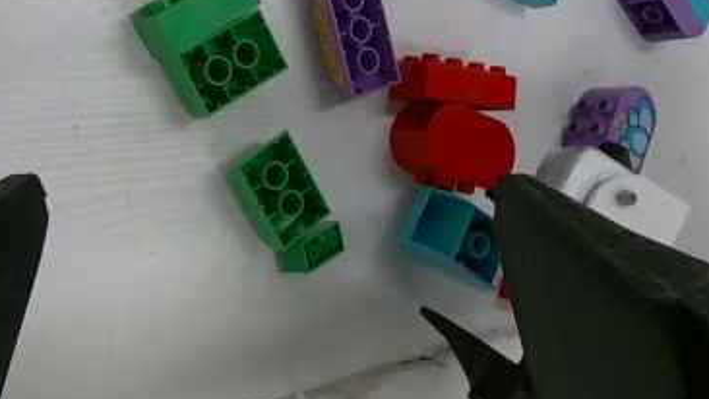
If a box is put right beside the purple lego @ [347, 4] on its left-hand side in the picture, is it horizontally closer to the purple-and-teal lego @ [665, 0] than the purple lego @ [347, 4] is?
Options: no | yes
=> no
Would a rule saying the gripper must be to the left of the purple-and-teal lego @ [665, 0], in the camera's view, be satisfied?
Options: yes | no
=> yes
